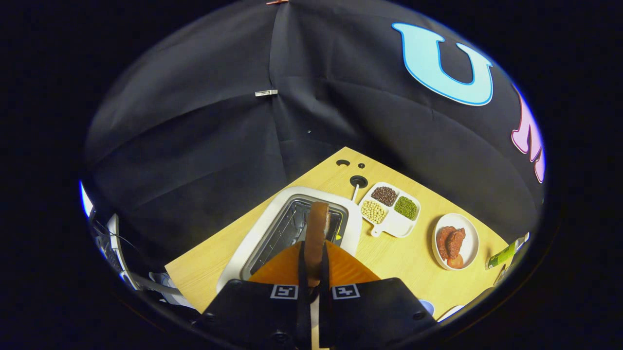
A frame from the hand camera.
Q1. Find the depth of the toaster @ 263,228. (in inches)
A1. 7.0 inches

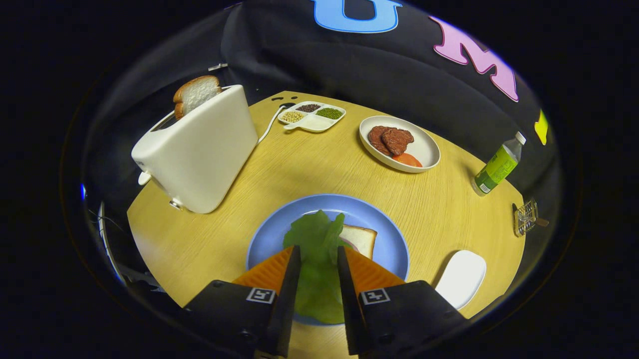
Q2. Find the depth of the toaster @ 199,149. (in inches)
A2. 6.5 inches

